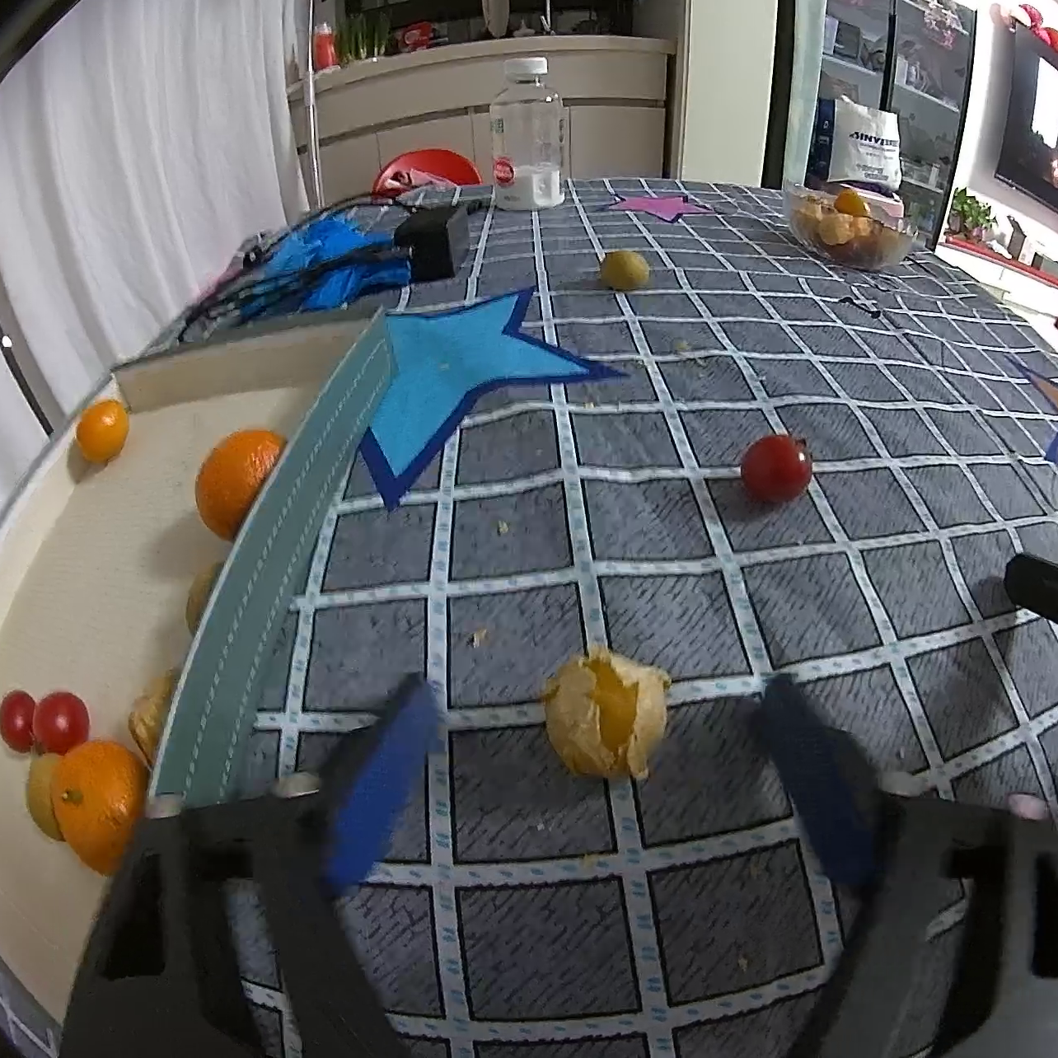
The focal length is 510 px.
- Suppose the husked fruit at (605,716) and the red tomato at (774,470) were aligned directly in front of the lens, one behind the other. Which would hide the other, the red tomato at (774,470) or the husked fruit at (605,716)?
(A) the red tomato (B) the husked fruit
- B
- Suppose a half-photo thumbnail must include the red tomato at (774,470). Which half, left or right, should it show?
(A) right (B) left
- A
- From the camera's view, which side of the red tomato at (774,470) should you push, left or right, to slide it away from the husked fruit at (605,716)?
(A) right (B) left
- B
